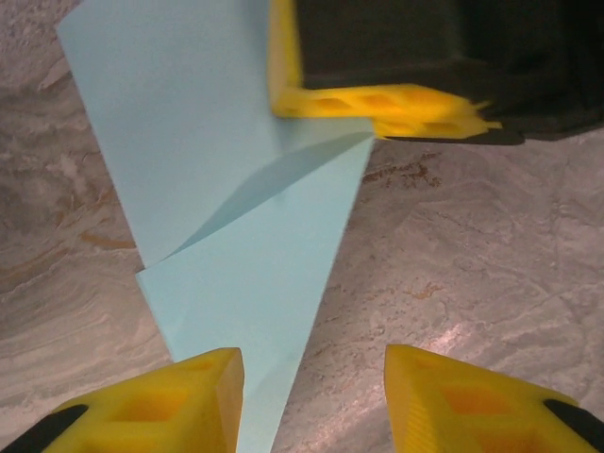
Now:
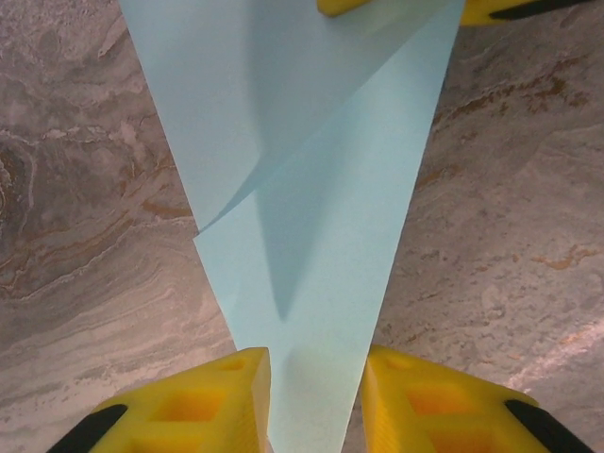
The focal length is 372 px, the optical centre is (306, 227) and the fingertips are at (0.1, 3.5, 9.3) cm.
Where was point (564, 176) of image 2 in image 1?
[425, 234]
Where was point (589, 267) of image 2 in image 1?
[438, 297]
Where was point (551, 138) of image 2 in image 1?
[417, 206]
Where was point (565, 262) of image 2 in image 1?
[424, 294]
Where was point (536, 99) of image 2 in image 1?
[409, 178]
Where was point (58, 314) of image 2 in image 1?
out of view
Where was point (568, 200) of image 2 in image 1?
[426, 251]
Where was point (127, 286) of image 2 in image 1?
[59, 312]
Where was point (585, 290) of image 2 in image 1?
[435, 313]
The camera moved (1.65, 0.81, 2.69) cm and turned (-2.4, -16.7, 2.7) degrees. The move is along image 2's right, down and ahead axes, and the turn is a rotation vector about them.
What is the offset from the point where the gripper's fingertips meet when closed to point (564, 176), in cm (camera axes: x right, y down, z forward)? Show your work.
In image 1: (425, 234)
Lens distortion: small
Corrected for the turn = (425, 234) rotated by (2.4, 16.7, -2.7) degrees = (561, 209)
Parallax in y = 209 - 176 = 33 px
Pixels from centre = 209 - 227 = -18 px
Depth = (focal length * move down - pixels from centre * move ahead) / parallax = (372 * 0.81 - (-18) * 2.69) / 33 = (301.32 - (-48.42)) / 33 = 349.74 / 33 = 10.6 cm
Right of the camera ~ 7.5 cm
Down from the camera ~ -1.5 cm
From the fingertips = (right, down, depth) - fingertips = (7.5, -1.5, 10.6) - (0.1, 3.5, 9.3) = (7.4, -5.0, 1.3) cm
If I closed now, would that point be between the fingertips? no
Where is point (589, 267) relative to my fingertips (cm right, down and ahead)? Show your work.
In image 1: (438, 297)
Lens distortion: small, but the shift is too small to rely on once the turn is undone
Depth ~ 10.2 cm
Right of the camera = (x - centre x) * depth / focal length = (589 - 306) * 10.2 / 372 = 7.8 cm
Down from the camera = (y - centre y) * depth / focal length = (267 - 227) * 10.2 / 372 = 1.1 cm
From the fingertips = (right, down, depth) - fingertips = (7.8, 1.1, 10.2) - (0.1, 3.5, 9.3) = (7.7, -2.4, 0.9) cm
If I closed now, would that point be between the fingertips? no
